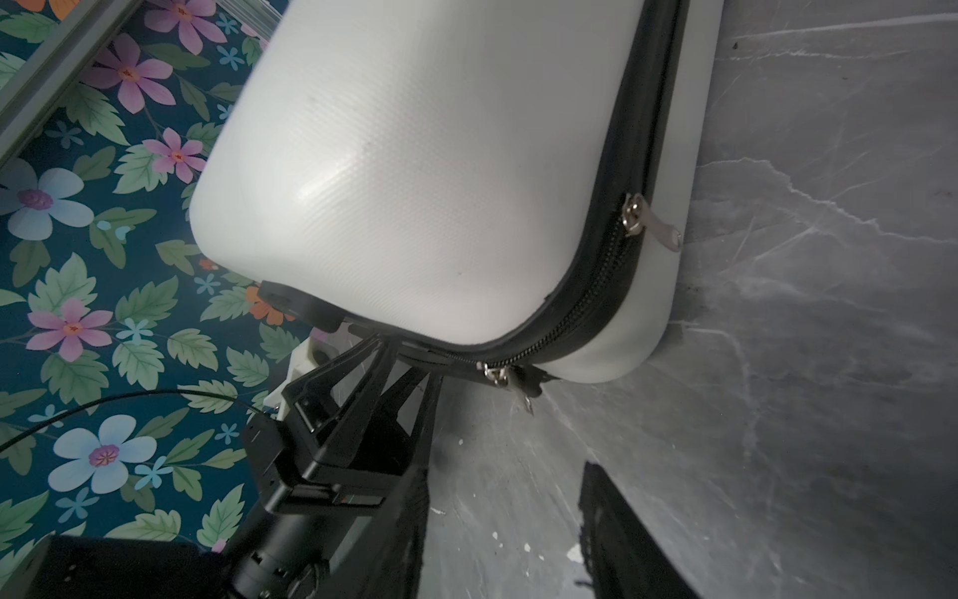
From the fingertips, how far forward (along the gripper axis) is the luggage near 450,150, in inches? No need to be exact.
Around 1 in
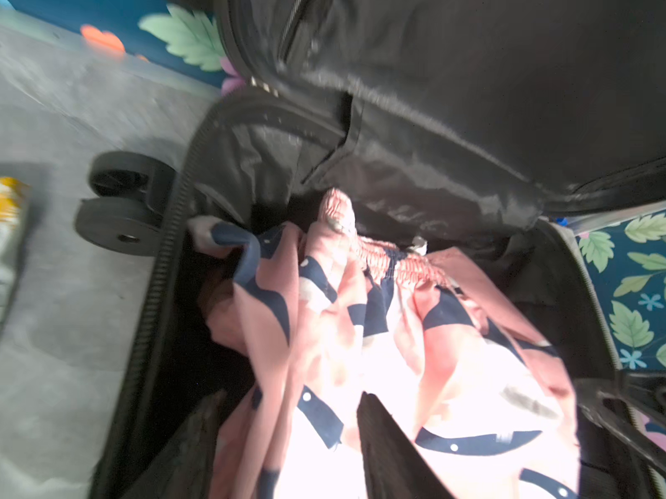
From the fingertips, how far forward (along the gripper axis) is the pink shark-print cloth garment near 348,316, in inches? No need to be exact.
Around 2 in
